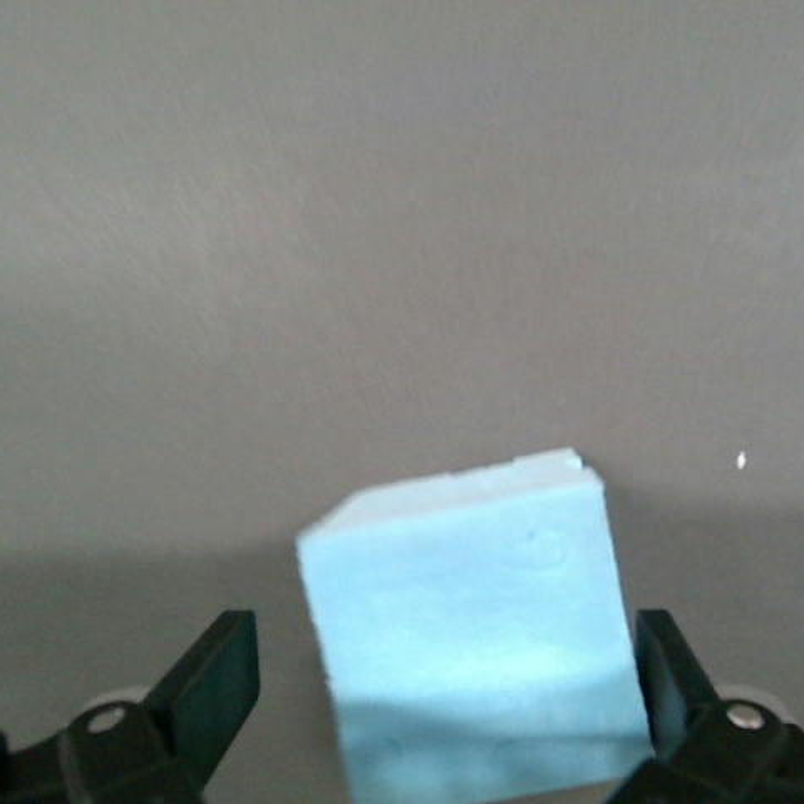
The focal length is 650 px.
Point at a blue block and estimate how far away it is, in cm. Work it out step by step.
Location: (466, 607)
Endpoints: (325, 664), (622, 607)
Span in pixels = √((622 - 325)² + (664 - 607)²) = 302 px
Physical span ≈ 6.0 cm
Distance from the camera = focal length · physical span / span in pixels = 650 · 6.0 / 302 = 12.9 cm
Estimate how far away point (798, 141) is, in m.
0.182
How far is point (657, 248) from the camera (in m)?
0.183
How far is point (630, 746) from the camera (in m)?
0.128
